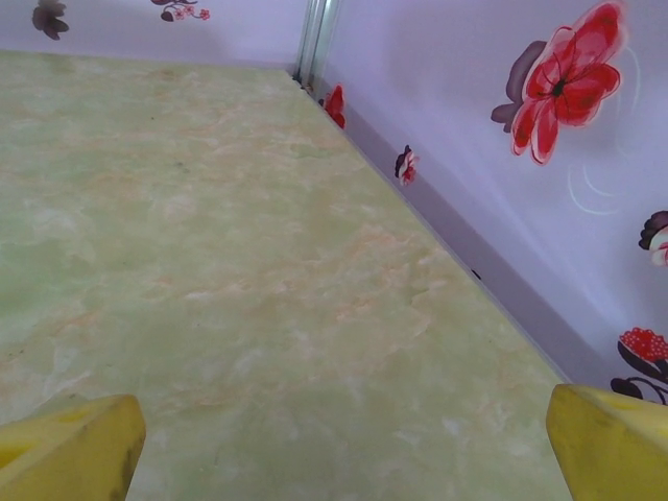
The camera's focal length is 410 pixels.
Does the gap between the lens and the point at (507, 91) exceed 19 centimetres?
yep
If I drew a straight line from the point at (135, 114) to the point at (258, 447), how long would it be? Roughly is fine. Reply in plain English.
The straight-line distance between the point at (135, 114) and the point at (258, 447) is 33 centimetres.
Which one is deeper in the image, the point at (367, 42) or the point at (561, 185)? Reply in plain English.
Seen from the camera, of the point at (561, 185) and the point at (367, 42) the further one is the point at (367, 42).
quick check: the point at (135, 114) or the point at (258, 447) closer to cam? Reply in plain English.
Between the point at (258, 447) and the point at (135, 114), the nearer to the camera turns out to be the point at (258, 447).
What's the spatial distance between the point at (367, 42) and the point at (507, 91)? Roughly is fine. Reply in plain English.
Straight-line distance, the point at (367, 42) to the point at (507, 91): 22 centimetres.
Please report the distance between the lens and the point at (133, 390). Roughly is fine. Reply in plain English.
The camera sees the point at (133, 390) at a depth of 20 centimetres.
